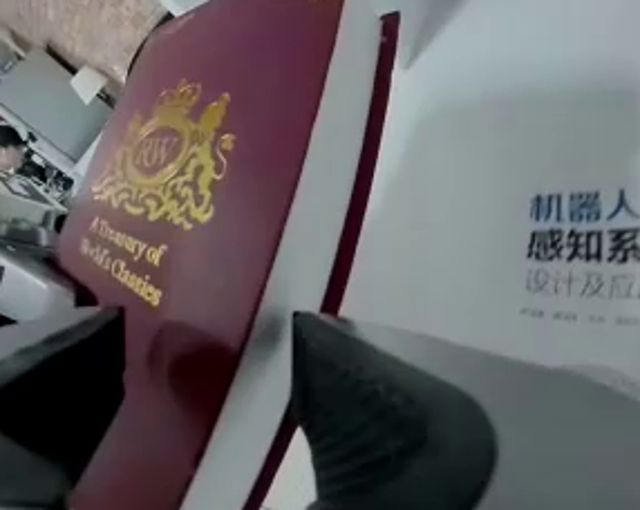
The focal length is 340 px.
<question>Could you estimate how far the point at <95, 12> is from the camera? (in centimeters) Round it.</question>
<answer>95 cm, roughly.</answer>
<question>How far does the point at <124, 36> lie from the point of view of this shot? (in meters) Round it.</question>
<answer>The depth is 1.07 m.</answer>
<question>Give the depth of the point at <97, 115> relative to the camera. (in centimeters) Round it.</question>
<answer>Close to 188 cm.</answer>
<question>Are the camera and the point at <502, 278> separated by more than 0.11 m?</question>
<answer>Yes</answer>
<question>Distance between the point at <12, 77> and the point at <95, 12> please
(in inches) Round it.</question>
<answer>approx 46 in</answer>
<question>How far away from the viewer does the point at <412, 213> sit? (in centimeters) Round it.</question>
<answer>The camera is 30 cm from the point at <412, 213>.</answer>
